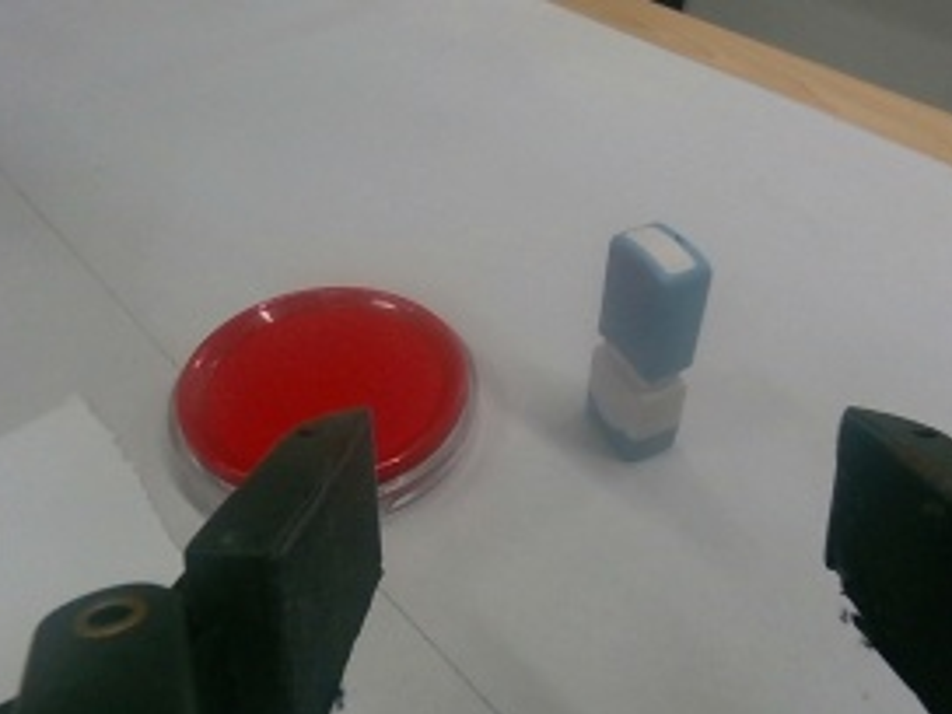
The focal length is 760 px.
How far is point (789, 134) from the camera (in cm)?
33.8
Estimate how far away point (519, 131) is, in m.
0.330
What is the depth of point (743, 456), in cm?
20.9
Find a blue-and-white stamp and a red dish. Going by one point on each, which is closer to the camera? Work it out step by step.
Blue-and-white stamp: at (649, 341), depth: about 17.7 cm
Red dish: at (323, 393), depth: about 20.2 cm
Depths: 17.7 < 20.2
Closer to the camera: blue-and-white stamp
